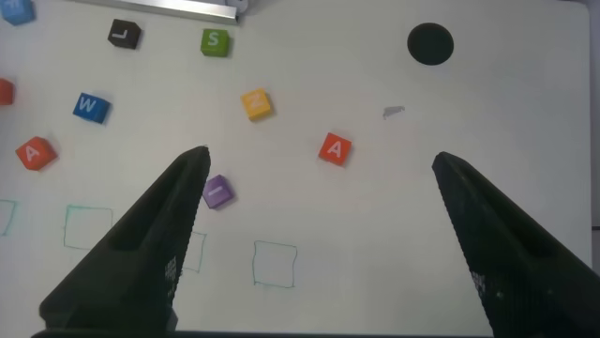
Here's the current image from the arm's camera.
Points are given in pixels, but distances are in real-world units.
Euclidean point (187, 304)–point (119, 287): 31.5 cm
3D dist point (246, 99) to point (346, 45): 14.9 cm
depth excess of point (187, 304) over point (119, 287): 27.7 cm
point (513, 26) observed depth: 39.3 cm
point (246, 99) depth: 36.7 cm
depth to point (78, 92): 38.9 cm
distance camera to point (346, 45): 39.2 cm
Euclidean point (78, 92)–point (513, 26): 57.1 cm
